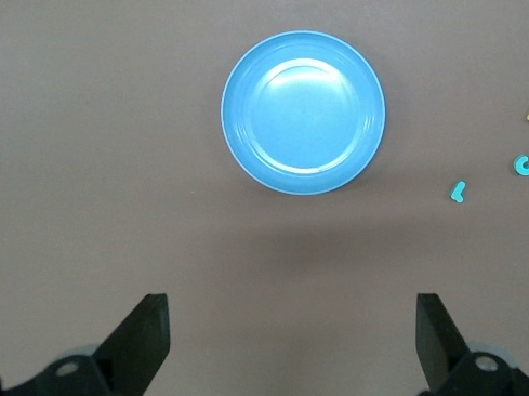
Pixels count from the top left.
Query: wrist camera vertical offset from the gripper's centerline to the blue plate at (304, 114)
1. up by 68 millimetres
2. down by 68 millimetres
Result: 1. up by 68 millimetres
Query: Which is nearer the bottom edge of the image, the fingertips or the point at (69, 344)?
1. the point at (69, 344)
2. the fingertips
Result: 1. the point at (69, 344)
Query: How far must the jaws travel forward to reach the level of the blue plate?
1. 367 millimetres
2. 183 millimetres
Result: 1. 367 millimetres
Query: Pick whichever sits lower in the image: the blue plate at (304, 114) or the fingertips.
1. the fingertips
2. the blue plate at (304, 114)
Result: 1. the fingertips
